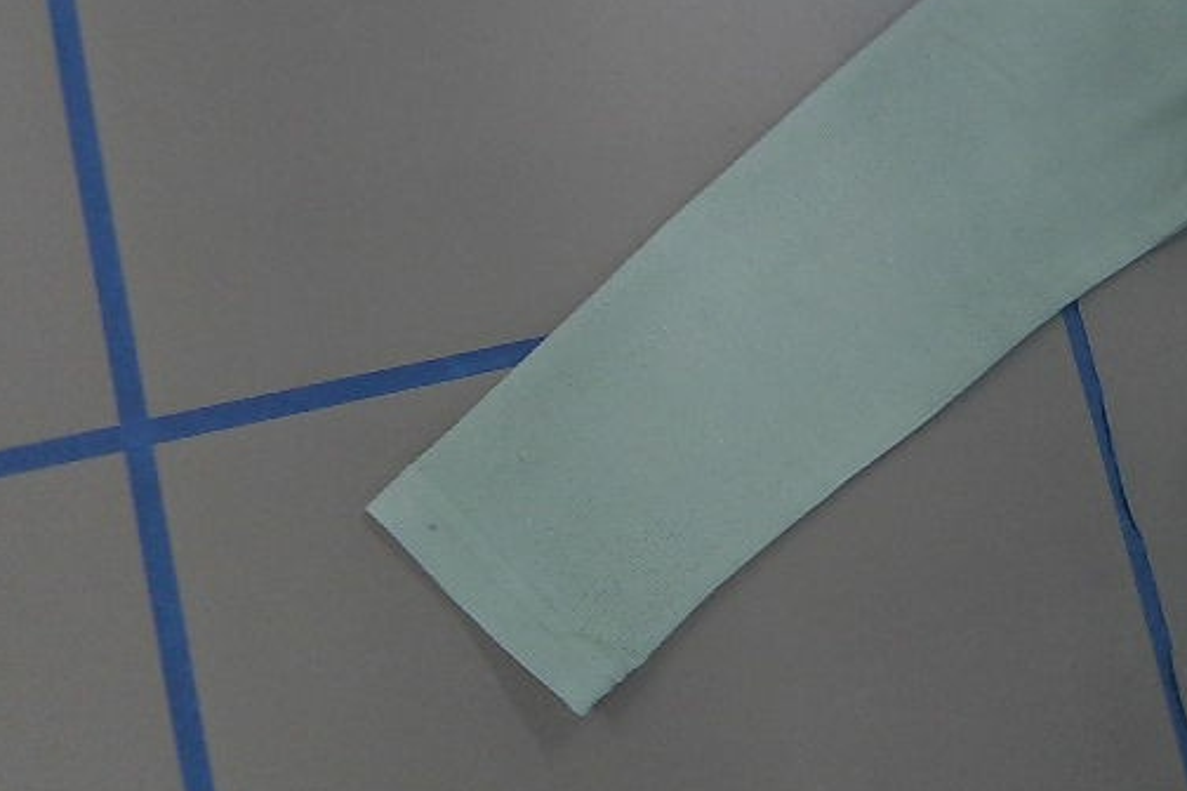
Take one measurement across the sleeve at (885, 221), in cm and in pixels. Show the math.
Actual size ≈ 14.7 cm
Endpoints: (787, 114), (1005, 351)
Size in pixels = sqrt((1005 - 787)^2 + (351 - 114)^2) = 322 px
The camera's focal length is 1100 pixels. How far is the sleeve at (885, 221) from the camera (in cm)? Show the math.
Depth = focal length * actual size / size in pixels = 1100 * 14.7 / 322 = 50.2 cm
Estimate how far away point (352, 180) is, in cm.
44.3
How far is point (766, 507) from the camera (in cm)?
46.1
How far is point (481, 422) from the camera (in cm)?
43.8
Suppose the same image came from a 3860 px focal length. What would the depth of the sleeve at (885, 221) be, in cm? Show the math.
Depth = focal length * actual size / size in pixels = 3860 * 14.7 / 322 = 176.2 cm
